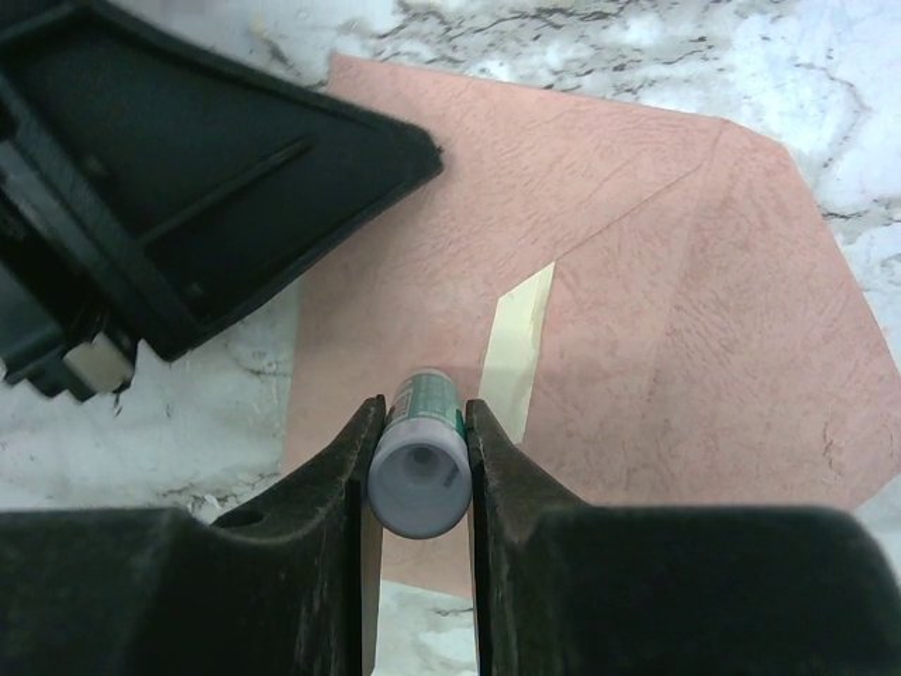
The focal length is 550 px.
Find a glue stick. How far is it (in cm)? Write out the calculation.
Pixel: (420, 479)
Opposite edges: (375, 454), (466, 454)
Apparent span = 466 − 375 = 91 px
Physical span ≈ 1.8 cm
Distance from the camera = focal length × physical span / apparent span = 550 × 1.8 / 91 = 10.9 cm
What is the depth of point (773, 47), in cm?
14.5
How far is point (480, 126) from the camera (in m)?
0.156
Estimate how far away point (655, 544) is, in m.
0.033
